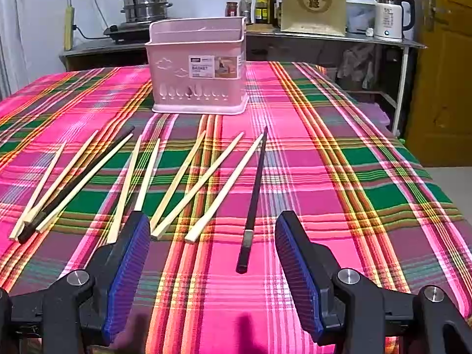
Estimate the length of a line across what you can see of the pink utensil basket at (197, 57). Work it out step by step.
True span ~ 14.2 cm
Edge pixels: (149, 68), (243, 65)
Span in pixels = sqrt((243 - 149)**2 + (68 - 65)**2) = 94 px
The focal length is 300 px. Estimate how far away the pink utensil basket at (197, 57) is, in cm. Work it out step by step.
Depth = focal length * true span / span in pixels = 300 * 14.2 / 94 = 45.3 cm
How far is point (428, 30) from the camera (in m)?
1.147
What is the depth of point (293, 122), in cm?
40.9
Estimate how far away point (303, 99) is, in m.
0.489
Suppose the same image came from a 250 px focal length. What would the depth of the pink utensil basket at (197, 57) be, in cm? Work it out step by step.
Depth = focal length * true span / span in pixels = 250 * 14.2 / 94 = 37.8 cm
